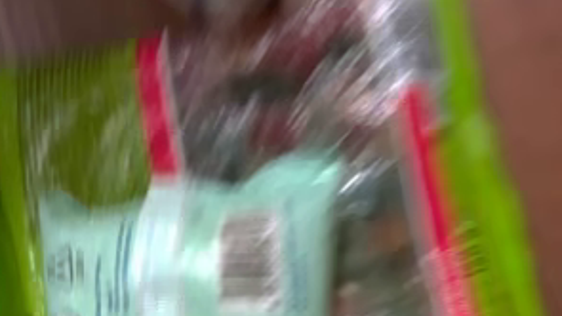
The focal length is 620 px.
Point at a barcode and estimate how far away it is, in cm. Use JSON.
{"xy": [250, 240], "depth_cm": 15.2}
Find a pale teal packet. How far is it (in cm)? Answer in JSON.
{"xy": [189, 273], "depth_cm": 15.1}
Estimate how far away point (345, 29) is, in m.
0.192
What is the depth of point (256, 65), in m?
0.190
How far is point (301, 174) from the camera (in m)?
0.161
